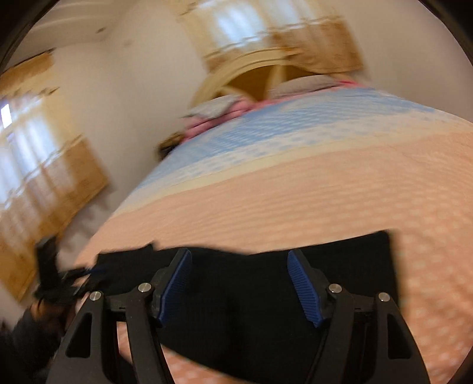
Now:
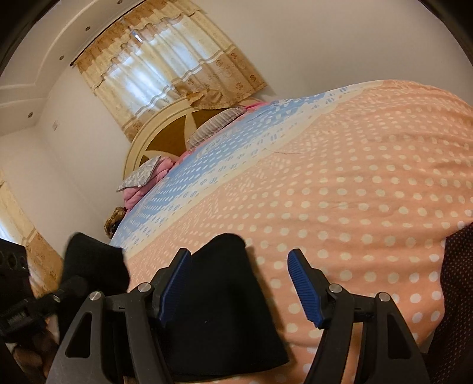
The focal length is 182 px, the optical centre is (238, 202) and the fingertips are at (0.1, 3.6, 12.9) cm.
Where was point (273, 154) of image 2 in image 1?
[388, 147]
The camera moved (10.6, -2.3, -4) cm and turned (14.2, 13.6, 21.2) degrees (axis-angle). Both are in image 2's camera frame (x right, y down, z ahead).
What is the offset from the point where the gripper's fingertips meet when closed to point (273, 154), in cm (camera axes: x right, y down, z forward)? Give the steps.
Same point in image 1: (388, 147)
Lens distortion: too large to triangulate
Estimated depth ≈ 34.9 cm
Right of the camera ≈ 6.9 cm
Down from the camera ≈ -9.6 cm
Offset = (right, down, depth) - fingertips = (6.9, -9.6, 34.9) - (0.1, 3.6, 12.9) = (6.8, -13.2, 22.0) cm
Between the fingers? no
